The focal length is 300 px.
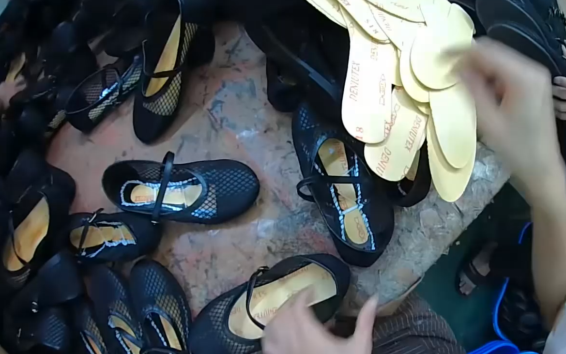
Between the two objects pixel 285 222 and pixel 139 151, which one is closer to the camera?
pixel 285 222

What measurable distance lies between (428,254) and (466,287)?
79.6 cm

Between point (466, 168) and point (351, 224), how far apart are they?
166 millimetres

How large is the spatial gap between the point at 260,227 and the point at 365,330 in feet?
0.666

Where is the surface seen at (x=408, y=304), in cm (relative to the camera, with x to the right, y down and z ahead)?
(20.0, 21.0, 42.7)

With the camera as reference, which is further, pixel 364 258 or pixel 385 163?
pixel 364 258

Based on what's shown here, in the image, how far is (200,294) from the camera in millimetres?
404

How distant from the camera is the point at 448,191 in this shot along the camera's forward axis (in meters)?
0.274

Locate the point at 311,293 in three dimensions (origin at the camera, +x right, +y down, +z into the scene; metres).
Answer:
(0.028, 0.124, 0.302)

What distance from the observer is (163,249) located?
42.1cm

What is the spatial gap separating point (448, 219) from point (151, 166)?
47.2 centimetres

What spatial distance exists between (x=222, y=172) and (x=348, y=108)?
0.654ft

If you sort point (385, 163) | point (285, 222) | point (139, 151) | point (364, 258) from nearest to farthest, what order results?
1. point (385, 163)
2. point (364, 258)
3. point (285, 222)
4. point (139, 151)

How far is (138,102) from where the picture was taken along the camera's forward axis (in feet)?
1.502

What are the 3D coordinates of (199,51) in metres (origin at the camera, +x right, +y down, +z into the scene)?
(-0.154, -0.218, 0.479)

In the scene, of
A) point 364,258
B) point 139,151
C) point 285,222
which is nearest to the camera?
point 364,258

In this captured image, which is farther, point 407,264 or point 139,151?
point 139,151

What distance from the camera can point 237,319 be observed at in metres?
0.374

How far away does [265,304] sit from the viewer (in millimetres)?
376

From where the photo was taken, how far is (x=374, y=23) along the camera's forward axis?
285mm

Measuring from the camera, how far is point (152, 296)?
36.3 cm

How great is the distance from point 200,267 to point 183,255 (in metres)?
0.032

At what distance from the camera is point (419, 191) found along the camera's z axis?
1.126 feet
